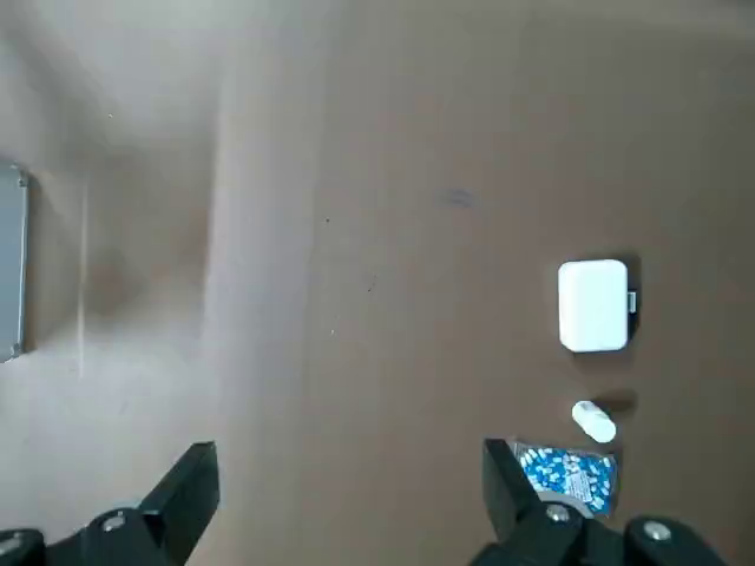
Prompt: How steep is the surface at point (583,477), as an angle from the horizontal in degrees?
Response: 6

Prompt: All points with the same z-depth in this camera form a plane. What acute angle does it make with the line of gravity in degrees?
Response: 83

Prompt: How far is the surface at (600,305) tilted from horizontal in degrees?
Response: 1

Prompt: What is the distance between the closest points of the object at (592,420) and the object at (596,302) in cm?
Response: 7

